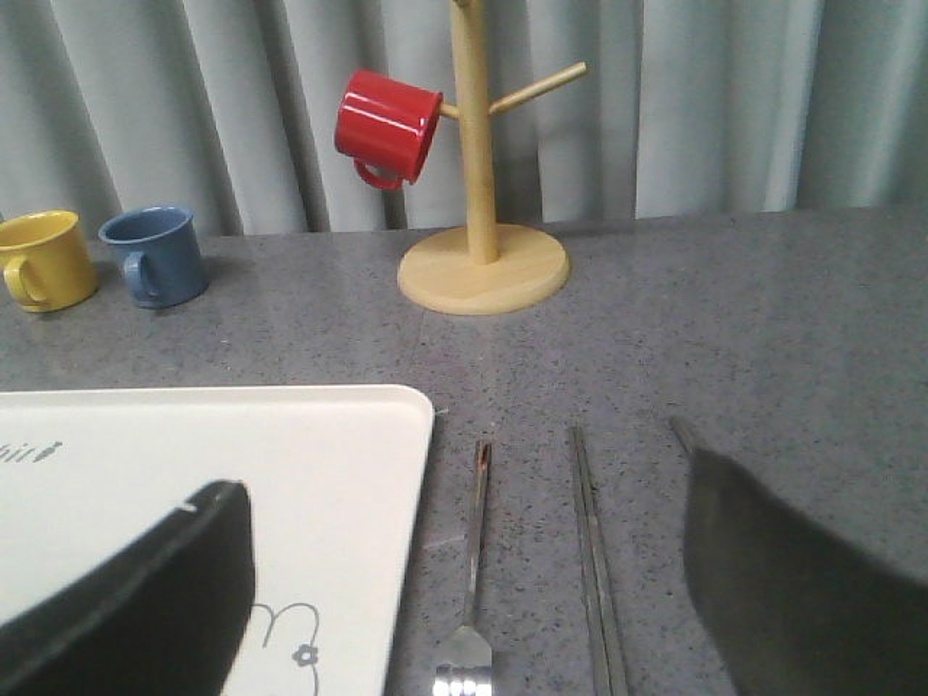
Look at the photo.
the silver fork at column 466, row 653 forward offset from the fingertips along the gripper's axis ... 15.2 cm
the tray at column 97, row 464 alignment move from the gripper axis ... 22.7 cm to the left, 16.0 cm down
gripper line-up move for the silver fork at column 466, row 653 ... 0.1 cm to the left, 17.7 cm down
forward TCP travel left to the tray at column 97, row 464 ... 28.5 cm
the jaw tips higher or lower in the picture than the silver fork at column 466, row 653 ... higher
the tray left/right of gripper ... left
